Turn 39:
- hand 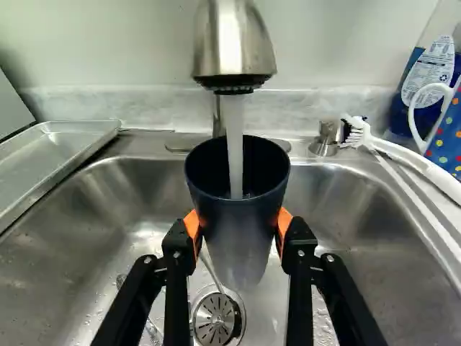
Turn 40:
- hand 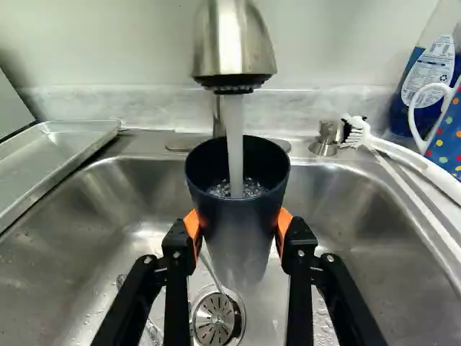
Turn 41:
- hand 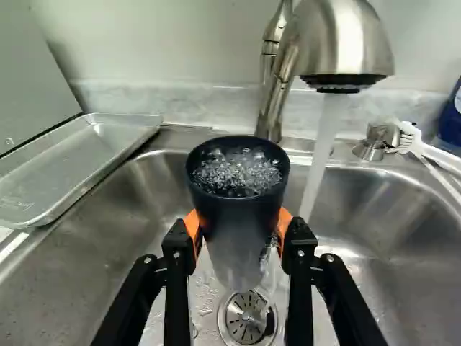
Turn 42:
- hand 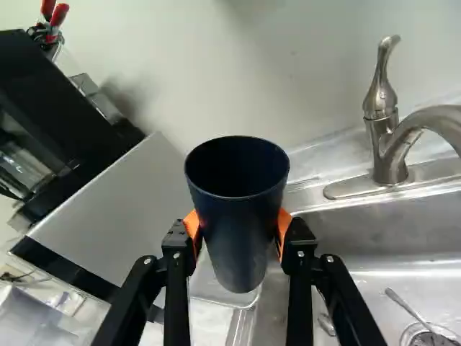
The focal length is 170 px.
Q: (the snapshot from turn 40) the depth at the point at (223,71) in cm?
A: about 8.7 cm
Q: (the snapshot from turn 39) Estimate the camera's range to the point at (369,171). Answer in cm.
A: about 29.5 cm
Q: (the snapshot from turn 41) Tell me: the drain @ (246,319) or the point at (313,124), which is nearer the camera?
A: the drain @ (246,319)
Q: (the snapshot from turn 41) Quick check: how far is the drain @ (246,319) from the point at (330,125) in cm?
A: about 36.8 cm
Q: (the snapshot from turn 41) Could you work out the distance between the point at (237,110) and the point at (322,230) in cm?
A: about 34.4 cm
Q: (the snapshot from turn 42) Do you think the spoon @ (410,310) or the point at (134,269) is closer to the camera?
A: the point at (134,269)
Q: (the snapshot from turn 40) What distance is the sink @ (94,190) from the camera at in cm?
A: about 33.4 cm
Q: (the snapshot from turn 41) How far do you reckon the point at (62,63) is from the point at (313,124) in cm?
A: about 65.2 cm
